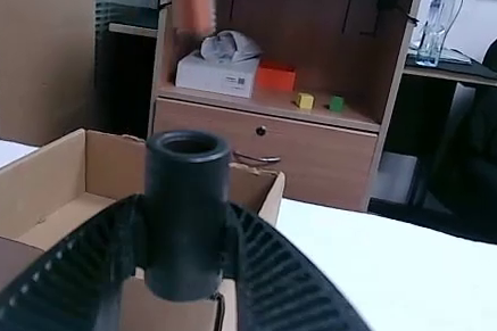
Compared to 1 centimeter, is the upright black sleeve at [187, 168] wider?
Yes

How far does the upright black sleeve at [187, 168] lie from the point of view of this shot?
About 12.3 centimeters

